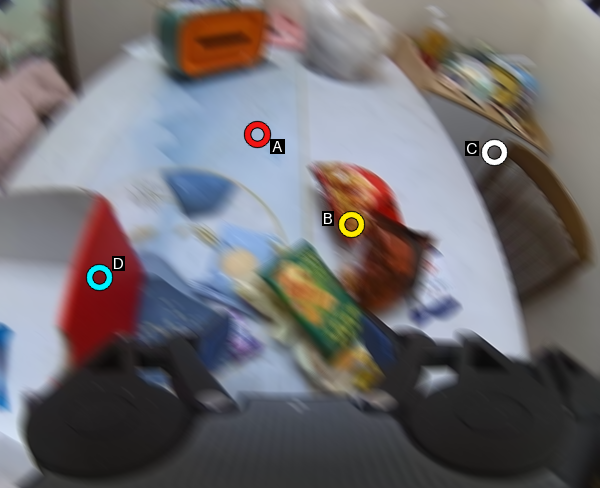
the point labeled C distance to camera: 72.4 centimeters.
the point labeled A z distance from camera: 37.6 centimeters.
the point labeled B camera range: 26.1 centimeters.
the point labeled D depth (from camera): 15.0 centimeters.
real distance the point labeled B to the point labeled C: 82.4 centimeters.
